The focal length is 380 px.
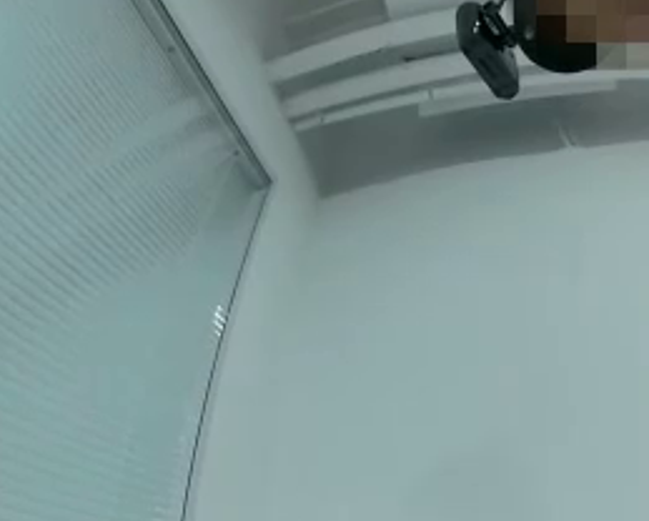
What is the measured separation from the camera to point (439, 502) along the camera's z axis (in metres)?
0.72

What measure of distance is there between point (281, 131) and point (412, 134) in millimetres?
653

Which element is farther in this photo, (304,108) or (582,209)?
(304,108)

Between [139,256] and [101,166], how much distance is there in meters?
0.21

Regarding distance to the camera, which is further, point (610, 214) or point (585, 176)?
point (585, 176)

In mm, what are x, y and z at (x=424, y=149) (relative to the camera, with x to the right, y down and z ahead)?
(440, -523, 1724)

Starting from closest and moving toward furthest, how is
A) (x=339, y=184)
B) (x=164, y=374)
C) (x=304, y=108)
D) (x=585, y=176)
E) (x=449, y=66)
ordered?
(x=164, y=374) → (x=585, y=176) → (x=449, y=66) → (x=304, y=108) → (x=339, y=184)

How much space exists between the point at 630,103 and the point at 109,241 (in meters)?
2.08

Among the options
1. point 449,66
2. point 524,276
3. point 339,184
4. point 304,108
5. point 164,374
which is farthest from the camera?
point 339,184

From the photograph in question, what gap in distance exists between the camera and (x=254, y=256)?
47.46 inches

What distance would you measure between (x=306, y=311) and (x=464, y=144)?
1.03 m

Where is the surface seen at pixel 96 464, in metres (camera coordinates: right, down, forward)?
(-0.429, 0.337, 0.583)

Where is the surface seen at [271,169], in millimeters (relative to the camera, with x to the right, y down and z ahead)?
(-193, -336, 1441)

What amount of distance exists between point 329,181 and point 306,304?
724mm

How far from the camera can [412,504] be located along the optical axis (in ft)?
2.43

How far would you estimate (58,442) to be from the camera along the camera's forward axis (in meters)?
0.54

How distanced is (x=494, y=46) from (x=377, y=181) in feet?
4.40

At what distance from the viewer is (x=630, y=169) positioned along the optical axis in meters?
1.17

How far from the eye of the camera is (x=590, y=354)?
0.80m

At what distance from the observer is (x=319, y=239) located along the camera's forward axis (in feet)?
5.14

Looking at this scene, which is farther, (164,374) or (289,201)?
(289,201)

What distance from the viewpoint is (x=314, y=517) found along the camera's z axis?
0.82m

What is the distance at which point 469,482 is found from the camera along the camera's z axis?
720 mm
